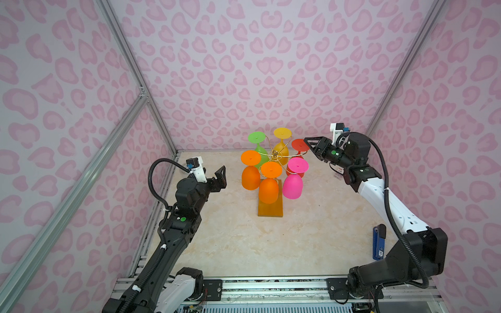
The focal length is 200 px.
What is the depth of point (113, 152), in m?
0.715
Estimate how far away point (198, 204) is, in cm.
61.0
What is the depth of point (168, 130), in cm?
114.3
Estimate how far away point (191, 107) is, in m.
1.034
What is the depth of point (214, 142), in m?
1.220
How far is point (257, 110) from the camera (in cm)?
105.6
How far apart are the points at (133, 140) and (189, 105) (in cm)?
32.0
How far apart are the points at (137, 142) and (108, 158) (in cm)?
25.5
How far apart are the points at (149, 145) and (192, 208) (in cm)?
62.5
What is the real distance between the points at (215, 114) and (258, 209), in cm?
56.3
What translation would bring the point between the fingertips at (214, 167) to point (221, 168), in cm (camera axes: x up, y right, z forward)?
-0.2, 3.6, -4.8
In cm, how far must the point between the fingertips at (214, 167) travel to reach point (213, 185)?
10.7
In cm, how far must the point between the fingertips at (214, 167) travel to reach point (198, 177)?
11.4
